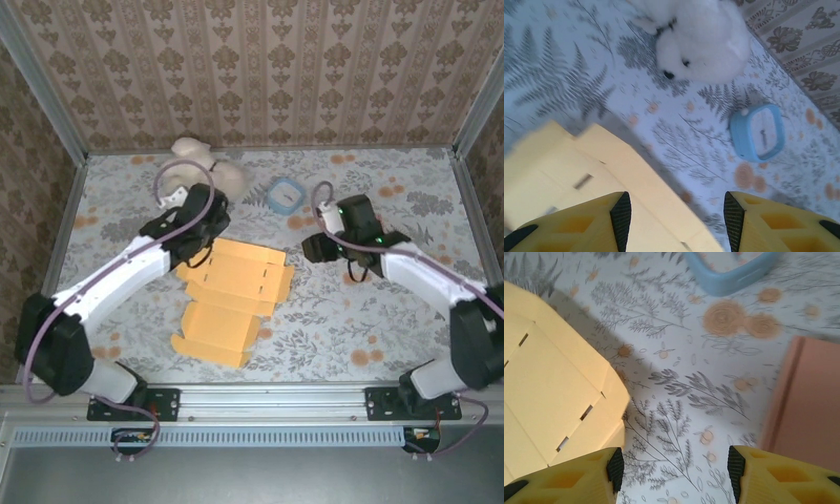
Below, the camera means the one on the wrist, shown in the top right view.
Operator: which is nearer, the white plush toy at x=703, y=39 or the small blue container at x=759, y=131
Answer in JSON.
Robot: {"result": "white plush toy"}
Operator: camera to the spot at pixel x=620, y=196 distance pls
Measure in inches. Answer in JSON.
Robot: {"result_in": 3.5}
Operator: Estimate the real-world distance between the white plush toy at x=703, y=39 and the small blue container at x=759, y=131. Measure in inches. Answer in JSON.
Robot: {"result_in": 7.4}
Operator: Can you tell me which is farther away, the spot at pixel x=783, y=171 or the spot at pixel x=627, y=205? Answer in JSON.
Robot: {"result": "spot at pixel x=783, y=171"}
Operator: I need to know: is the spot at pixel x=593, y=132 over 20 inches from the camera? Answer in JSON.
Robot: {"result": false}
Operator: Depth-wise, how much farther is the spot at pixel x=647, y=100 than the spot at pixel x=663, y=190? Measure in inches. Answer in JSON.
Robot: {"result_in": 1.9}
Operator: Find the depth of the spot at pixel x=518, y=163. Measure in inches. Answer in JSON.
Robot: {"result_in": 7.7}
